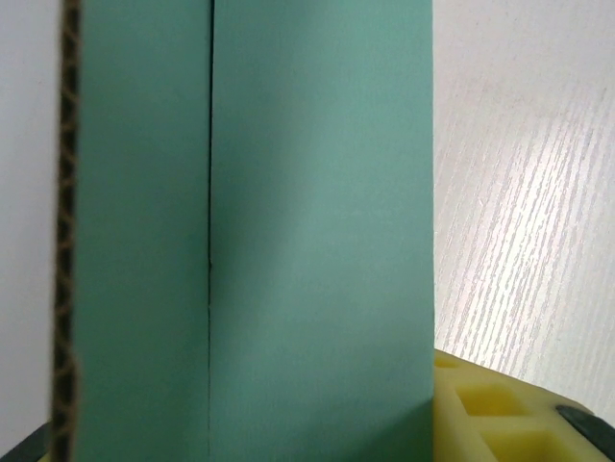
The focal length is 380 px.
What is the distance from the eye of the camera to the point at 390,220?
0.067 m

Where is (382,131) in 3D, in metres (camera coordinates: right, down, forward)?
(0.014, -0.018, 0.067)

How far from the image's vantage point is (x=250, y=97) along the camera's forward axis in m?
0.065

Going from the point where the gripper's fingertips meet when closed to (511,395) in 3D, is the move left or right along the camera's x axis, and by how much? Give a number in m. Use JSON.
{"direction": "right", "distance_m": 0.035}

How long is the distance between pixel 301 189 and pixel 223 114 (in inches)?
0.73

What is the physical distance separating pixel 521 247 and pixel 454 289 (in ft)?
0.116

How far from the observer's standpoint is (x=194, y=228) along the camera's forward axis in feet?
0.199

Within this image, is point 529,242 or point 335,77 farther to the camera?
point 529,242

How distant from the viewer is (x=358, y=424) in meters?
0.065

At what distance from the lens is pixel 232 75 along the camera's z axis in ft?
0.213

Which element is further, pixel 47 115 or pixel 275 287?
pixel 47 115

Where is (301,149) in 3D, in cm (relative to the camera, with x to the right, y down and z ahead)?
(-0.1, -1.4, 6.6)

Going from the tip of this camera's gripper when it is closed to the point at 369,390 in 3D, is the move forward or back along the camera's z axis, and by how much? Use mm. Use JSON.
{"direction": "back", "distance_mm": 28}

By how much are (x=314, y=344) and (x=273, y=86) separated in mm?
45

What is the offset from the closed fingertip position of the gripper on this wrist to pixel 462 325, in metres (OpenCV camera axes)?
(0.069, 0.008, 0.074)

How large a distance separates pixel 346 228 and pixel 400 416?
0.034m

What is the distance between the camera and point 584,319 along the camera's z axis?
16.6cm

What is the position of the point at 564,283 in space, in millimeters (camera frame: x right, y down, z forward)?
(116, 23, 166)

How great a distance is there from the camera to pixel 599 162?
0.551 feet

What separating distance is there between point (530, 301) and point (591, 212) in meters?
0.049

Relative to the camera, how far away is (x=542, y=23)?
0.560 ft

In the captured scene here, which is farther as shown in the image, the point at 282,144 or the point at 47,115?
the point at 47,115

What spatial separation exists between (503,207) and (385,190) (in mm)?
126

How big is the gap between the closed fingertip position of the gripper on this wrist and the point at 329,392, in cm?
2.9

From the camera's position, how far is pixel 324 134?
0.066 meters
